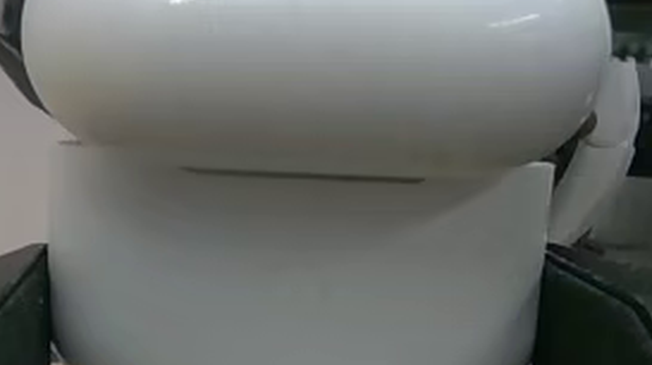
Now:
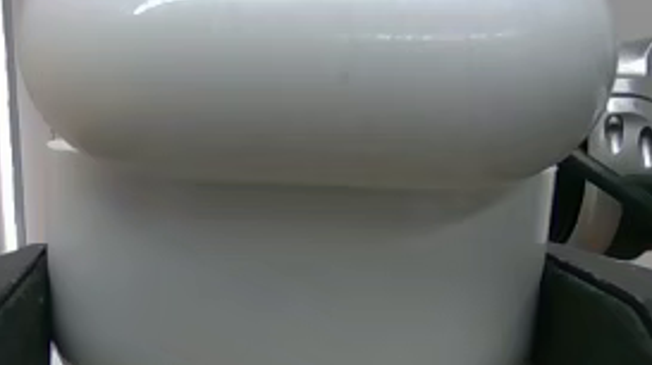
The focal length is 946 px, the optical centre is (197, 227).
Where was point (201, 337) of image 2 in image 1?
moved
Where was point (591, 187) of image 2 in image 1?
hidden
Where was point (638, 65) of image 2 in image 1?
hidden
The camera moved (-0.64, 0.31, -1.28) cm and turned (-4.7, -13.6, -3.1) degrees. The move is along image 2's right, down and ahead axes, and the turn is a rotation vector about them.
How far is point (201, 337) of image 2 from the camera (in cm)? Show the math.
Same point in image 1: it moved, so can't triangulate
Depth by eye ≈ 9.4 cm
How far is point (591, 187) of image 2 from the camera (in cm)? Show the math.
Same point in image 1: hidden, so can't triangulate
Depth by eye ≈ 25.3 cm
